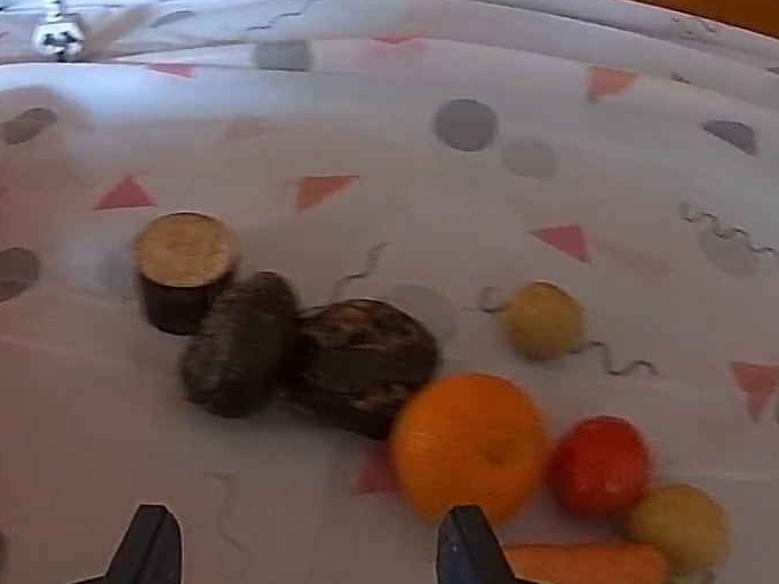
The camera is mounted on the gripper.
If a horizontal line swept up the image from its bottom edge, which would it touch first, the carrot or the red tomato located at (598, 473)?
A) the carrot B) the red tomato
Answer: A)
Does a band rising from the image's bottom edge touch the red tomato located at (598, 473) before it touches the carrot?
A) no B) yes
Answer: A)
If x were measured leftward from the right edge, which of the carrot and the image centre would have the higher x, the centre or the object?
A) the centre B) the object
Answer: A)
